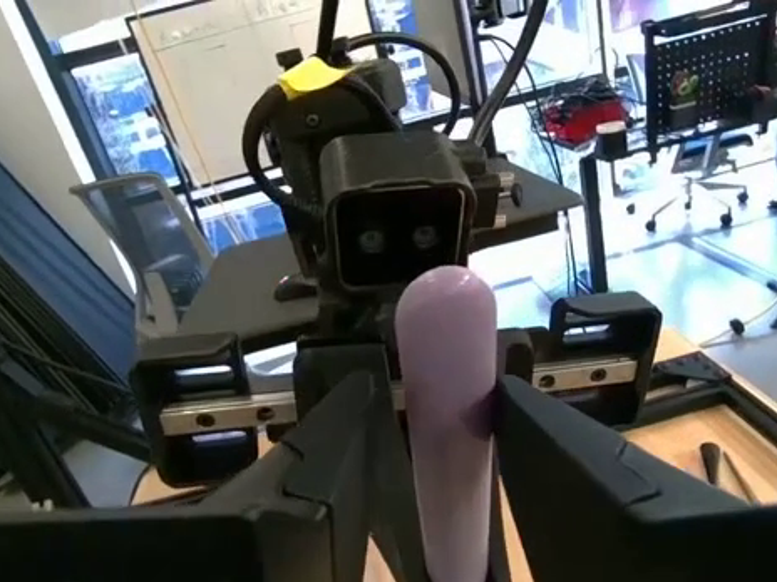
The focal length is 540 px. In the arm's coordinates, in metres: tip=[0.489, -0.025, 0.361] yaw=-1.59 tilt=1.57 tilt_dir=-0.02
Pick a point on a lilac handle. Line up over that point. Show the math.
Lilac handle: at (447, 402)
Spot straight below the gripper: (468, 485)
Gap right in the picture ≈ -0.001 m
Gap up in the picture ≈ -0.006 m (measured parallel to the ground, though from here the point appears above the landing spot)
Picture right, in the arm's axes = (cos(yaw), sin(yaw)) = (cos(-1.59), sin(-1.59)) = (-0.019, -1.000)
Picture up, in the arm's axes = (-sin(yaw), cos(yaw)) = (1.000, -0.019)
Move = gap right × picture right + gap up × picture up = -0.001 × (-0.019, -1.000) + (-0.006) × (1.000, -0.019) = (-0.006, 0.001) m
Target = tip + move = (0.489, -0.025) + (-0.006, 0.001) = (0.483, -0.024) m
Distance to move = √((-0.006)² + 0.001²) = 0.006 m
Lined up already (within 0.02 m)? 0.006 < 0.02, so yes
